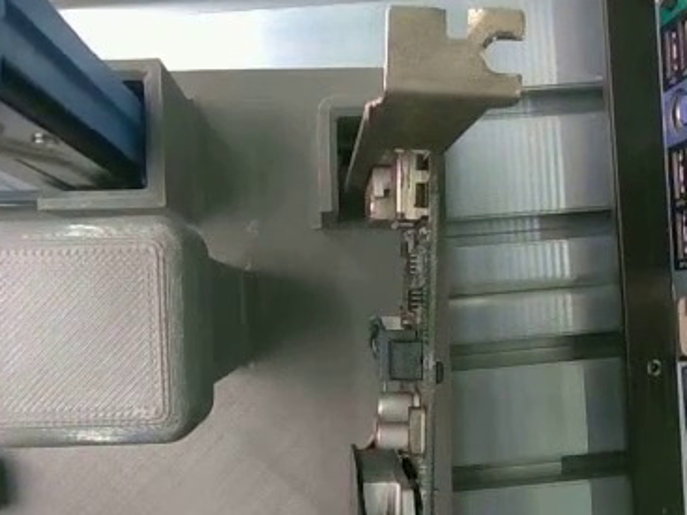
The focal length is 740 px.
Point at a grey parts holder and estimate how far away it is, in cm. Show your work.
Position in the image: (90, 311)
Edge pixels: (87, 219), (97, 442)
Span in the image = √((97 − 87)² + (442 − 219)²) = 223 px
Actual span ≈ 2.8 cm
Distance from the camera = focal length × actual span ÷ span in the image = 740 × 2.8 ÷ 223 = 9.3 cm
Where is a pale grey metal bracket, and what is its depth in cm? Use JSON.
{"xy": [440, 81], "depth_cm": 11.0}
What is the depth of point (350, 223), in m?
0.234
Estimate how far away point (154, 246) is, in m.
0.094
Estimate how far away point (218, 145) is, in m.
0.232
